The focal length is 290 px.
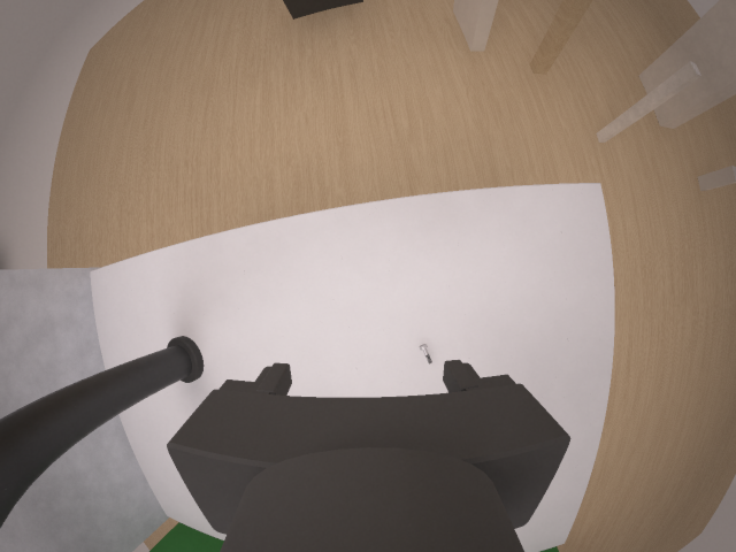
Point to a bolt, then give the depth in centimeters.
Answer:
(426, 352), 38.4 centimeters

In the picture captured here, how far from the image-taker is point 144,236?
1.599m

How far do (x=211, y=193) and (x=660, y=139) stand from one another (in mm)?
2972

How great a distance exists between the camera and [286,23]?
1.389m

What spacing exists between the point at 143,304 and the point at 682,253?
2.598 metres

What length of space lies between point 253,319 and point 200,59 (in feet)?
7.700

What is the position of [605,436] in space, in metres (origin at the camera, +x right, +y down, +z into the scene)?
(1.507, 1.018, 1.164)

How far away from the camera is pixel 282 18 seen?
4.573 feet

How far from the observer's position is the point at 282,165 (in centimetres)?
141.3

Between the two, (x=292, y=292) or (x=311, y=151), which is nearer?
(x=292, y=292)

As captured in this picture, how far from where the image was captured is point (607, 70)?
42.04 inches

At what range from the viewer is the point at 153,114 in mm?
1584

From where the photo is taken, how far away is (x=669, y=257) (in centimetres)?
106.7

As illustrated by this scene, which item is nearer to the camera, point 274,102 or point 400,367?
point 400,367

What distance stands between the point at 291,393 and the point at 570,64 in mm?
2175

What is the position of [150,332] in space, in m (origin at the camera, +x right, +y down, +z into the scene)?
(-0.463, 0.121, 0.477)

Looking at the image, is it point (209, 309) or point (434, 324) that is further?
point (209, 309)

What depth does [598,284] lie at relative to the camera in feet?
1.135
